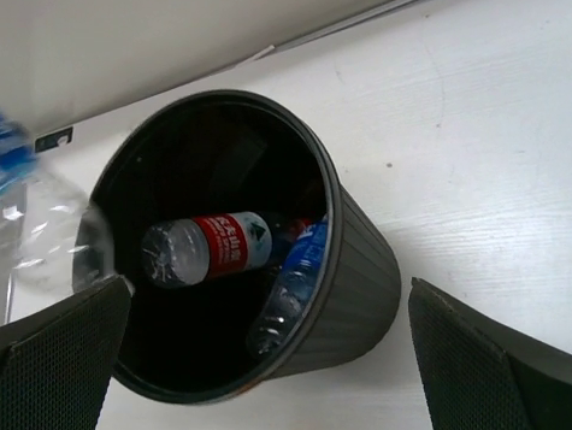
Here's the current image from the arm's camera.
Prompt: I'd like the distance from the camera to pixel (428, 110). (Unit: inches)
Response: 22.9 in from the camera.

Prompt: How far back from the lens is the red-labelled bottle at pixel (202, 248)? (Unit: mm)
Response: Maybe 429 mm.

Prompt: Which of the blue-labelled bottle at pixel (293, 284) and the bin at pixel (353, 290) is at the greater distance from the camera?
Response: It would be the blue-labelled bottle.

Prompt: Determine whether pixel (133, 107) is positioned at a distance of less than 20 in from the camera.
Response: nope

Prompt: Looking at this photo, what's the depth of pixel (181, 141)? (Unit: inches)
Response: I'd estimate 16.5 in.

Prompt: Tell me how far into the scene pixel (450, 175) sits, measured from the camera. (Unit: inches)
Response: Depth: 21.4 in.

